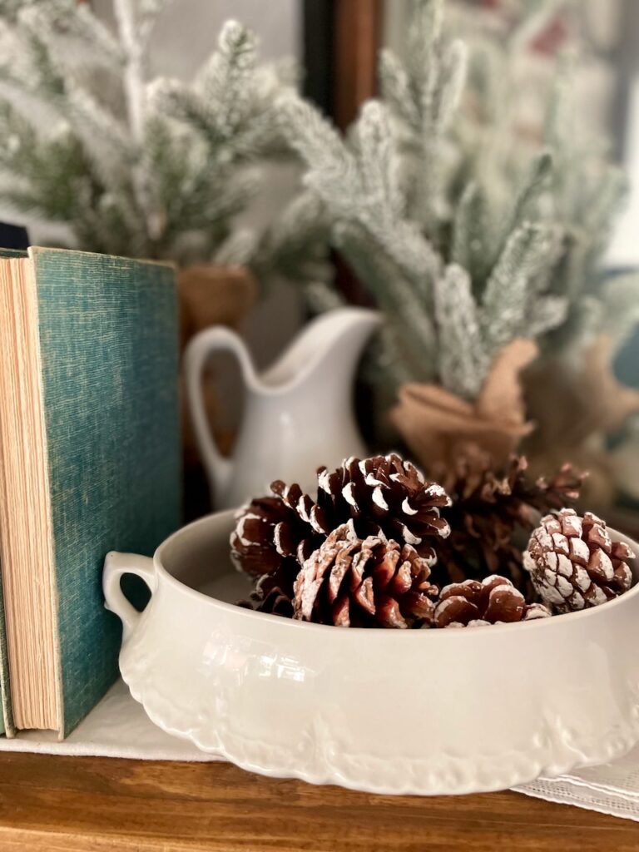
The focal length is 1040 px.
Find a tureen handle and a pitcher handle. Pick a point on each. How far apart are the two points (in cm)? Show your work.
Tureen handle: pixel (115, 587), depth ≈ 47.0 cm
Pitcher handle: pixel (196, 395), depth ≈ 63.7 cm
Gap across the image ≈ 9.3 cm
Depth gap = 63.7 - 47.0 = 16.7 cm
Distance = √(gap across the image² + depth gap²) = √(9.3² + 16.7²) = 19.1 cm
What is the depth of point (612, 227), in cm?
67.7
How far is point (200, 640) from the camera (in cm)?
41.6
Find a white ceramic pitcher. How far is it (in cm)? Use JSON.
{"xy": [284, 406], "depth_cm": 61.1}
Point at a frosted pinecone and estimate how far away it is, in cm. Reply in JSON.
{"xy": [364, 583], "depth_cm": 41.3}
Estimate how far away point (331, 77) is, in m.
0.78
